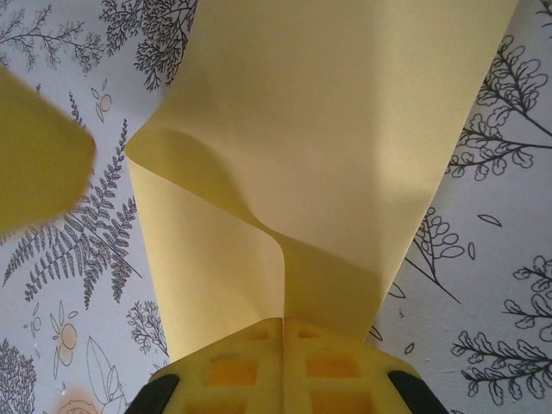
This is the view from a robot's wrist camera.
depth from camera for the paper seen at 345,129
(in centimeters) 9.0 cm.
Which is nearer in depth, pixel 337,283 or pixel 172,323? Pixel 337,283.
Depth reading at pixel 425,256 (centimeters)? 8.1 cm.
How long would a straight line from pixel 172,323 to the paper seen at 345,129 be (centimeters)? 8.5 cm.
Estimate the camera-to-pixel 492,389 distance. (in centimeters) 7.3 cm.
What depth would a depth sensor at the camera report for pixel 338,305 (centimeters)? 8.9 cm.
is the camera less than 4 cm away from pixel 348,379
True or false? False.
